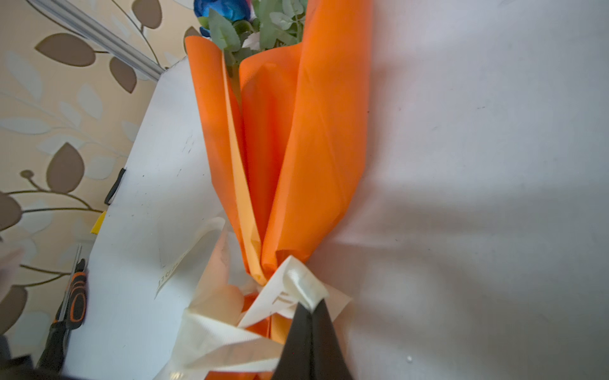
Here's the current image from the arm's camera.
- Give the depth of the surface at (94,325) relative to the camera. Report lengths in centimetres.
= 35.9
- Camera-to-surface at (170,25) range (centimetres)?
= 50.3
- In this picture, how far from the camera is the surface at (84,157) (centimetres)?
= 53.0
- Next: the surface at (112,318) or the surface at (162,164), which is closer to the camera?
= surface at (112,318)
